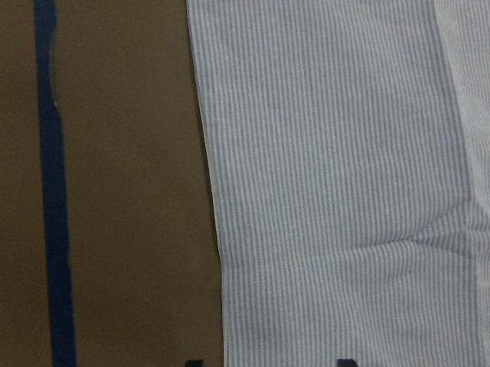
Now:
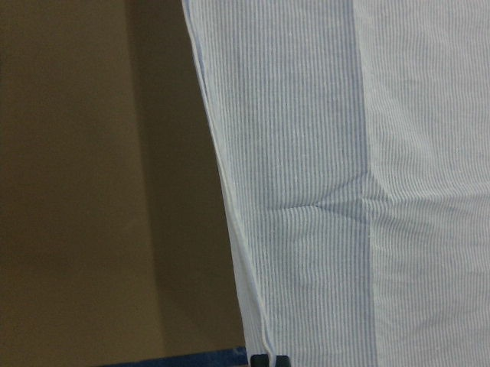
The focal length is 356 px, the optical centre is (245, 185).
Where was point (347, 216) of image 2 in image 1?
[448, 251]
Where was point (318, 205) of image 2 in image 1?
[414, 239]
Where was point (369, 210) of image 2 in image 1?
[474, 243]
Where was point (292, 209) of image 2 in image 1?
[384, 245]
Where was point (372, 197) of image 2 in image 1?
[477, 228]
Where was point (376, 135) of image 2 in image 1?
[476, 155]
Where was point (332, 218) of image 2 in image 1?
[431, 253]
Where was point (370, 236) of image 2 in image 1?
[476, 272]
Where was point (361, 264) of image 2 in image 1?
[467, 304]
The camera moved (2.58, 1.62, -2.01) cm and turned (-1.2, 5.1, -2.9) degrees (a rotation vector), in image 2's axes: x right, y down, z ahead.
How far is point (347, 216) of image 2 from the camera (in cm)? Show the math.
In image 1: (448, 251)
Lens distortion: small
Without the rotation = (448, 251) rotated by (1.2, -5.1, 2.9) degrees = (404, 249)
Parallax in x = 404 − 347 = 57 px
Pixels from centre = 404 − 245 = 159 px
Depth = (focal length × move right − pixels from centre × move ahead) / parallax = (356 × 2.58 − 159 × (-2.01)) / 57 = (918.48 − (-319.59)) / 57 = 1238.07 / 57 = 21.7 cm
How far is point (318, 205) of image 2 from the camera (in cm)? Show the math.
In image 1: (414, 239)
Lens distortion: small
Without the rotation = (414, 239) rotated by (1.2, -5.1, 2.9) degrees = (374, 237)
Parallax in x = 374 − 318 = 56 px
Pixels from centre = 374 − 245 = 129 px
Depth = (focal length × move right − pixels from centre × move ahead) / parallax = (356 × 2.58 − 129 × (-2.01)) / 56 = (918.48 − (-259.29)) / 56 = 1177.77 / 56 = 21.0 cm
